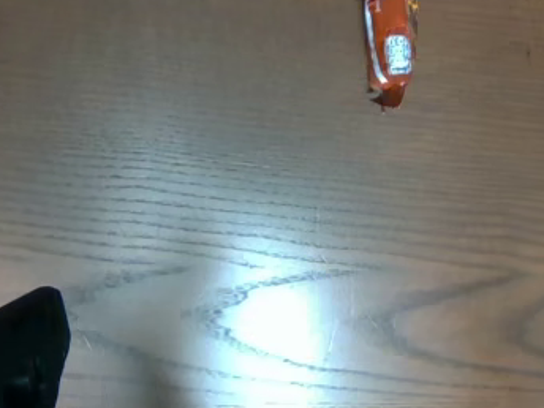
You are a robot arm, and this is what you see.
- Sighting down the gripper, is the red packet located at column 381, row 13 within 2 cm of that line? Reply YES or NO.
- NO
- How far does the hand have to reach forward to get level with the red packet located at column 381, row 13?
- 18.6 cm
